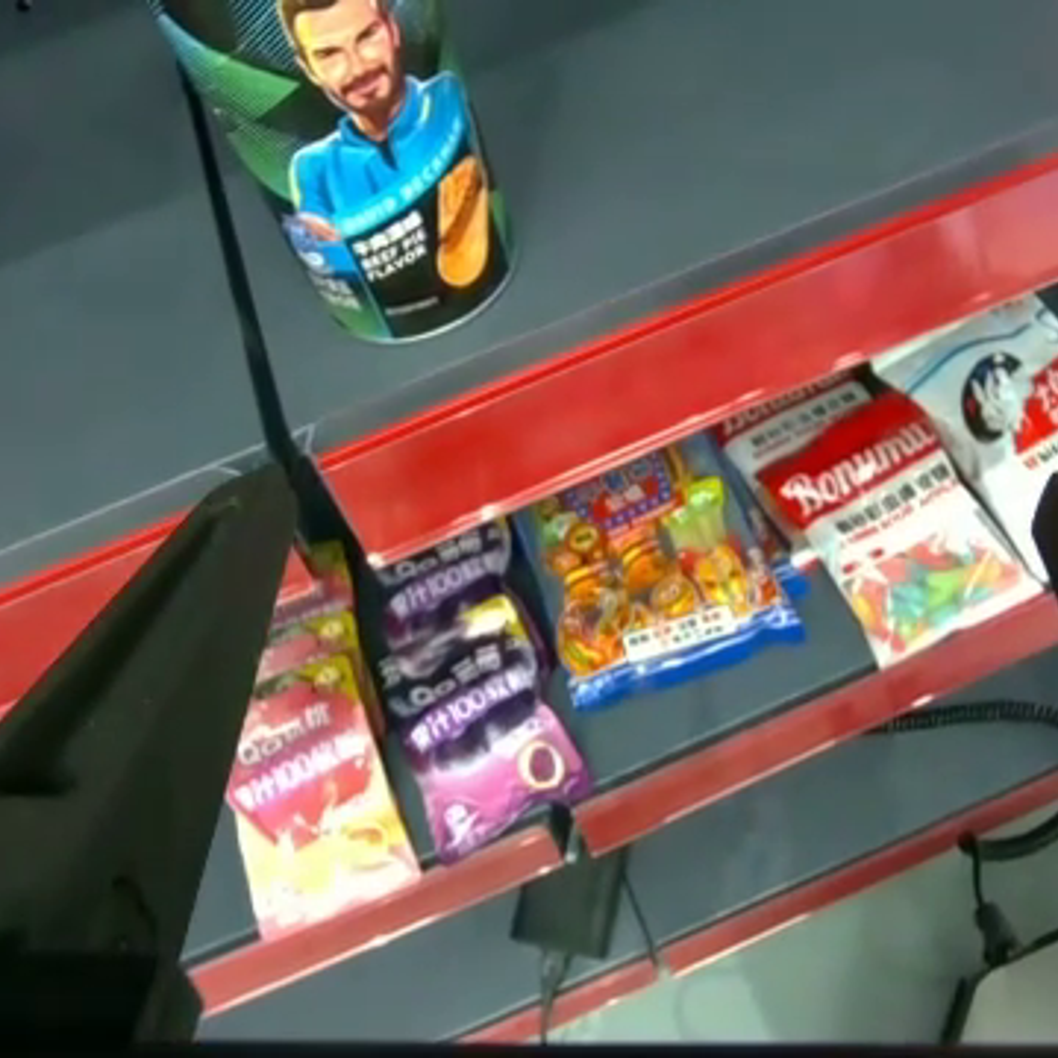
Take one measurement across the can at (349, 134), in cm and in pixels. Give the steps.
Real span ≈ 5.9 cm
Edge pixels: (261, 187), (458, 69)
Span in pixels = √((458 - 261)² + (187 - 69)²) = 230 px
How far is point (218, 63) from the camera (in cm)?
21.9
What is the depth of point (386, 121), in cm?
23.6
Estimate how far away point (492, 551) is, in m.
0.70
